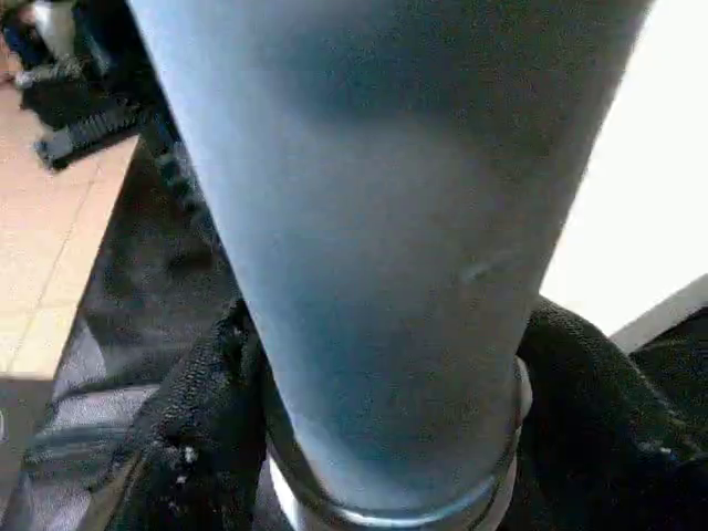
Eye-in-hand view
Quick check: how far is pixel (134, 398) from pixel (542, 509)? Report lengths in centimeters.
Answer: ~12.7 cm.
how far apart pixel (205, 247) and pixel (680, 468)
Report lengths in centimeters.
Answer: ~17.6 cm.
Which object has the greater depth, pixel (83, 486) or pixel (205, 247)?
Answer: Pixel (205, 247).
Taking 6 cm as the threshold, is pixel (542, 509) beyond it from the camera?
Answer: Yes.
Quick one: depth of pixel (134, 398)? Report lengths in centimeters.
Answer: ~14.4 cm.
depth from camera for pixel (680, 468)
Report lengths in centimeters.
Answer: ~5.5 cm.
